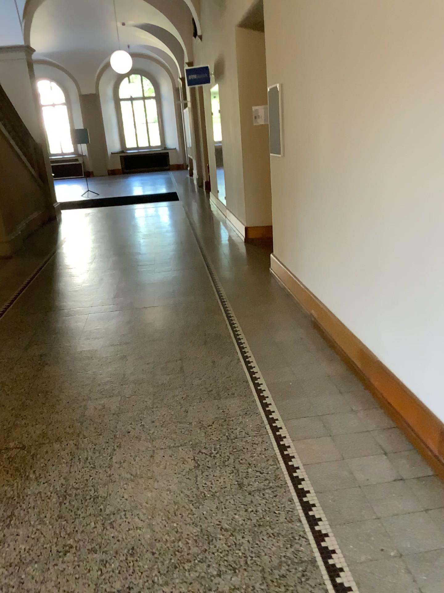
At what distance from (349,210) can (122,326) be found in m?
2.12

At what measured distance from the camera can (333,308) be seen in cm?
352

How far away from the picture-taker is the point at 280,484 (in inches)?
86.0

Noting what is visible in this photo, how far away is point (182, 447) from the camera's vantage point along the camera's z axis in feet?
8.23

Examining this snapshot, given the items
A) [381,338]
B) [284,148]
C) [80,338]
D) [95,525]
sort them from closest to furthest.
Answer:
[95,525] < [381,338] < [80,338] < [284,148]

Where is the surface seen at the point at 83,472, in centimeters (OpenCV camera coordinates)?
(-66, 88, 237)

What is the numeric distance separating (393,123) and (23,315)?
3616 mm

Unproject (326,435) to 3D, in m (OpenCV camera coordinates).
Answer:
(0.53, 0.74, 2.50)

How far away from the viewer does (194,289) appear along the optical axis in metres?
4.97

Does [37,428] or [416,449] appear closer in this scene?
[416,449]

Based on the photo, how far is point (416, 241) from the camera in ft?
7.36

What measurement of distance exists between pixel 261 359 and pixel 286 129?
2021 mm

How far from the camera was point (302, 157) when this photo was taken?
3.86 meters

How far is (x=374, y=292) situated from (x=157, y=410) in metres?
1.41

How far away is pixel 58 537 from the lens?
199 cm

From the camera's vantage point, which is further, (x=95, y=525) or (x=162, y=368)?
(x=162, y=368)

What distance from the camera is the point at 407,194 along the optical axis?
2273 mm

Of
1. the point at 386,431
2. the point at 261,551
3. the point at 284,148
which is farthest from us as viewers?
the point at 284,148

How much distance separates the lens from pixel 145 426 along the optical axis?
8.90 feet

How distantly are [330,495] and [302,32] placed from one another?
9.72ft

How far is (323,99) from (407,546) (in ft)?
8.45

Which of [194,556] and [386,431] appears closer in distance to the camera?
[194,556]

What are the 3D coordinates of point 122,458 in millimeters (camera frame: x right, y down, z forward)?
(-490, 838, 2451)
